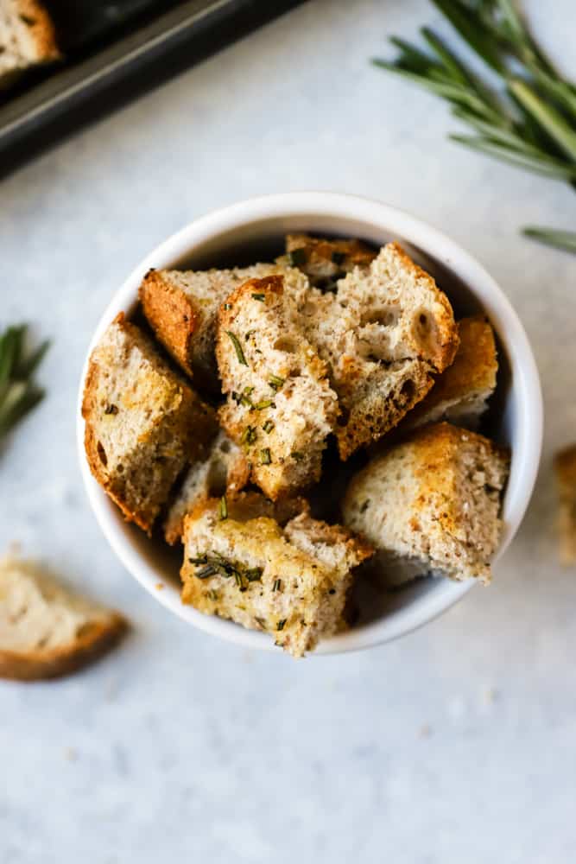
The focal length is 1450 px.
1. What's the distance to the toasted bread cube at (x=273, y=388) from the camera position in centimetres?
27.5
2. What's the distance to the spot at pixel (x=519, y=581) from the camera position in centimetres?
36.3
3. What's the distance to the white ceramic bowl at (x=461, y=289) from the camera position in centimetres?
29.1
4. What's the distance to the spot at pixel (x=299, y=497) from the camera position in centimetres?
29.2
5. What's the distance to the spot at pixel (x=306, y=247) from the camera position in centimetres?
29.2
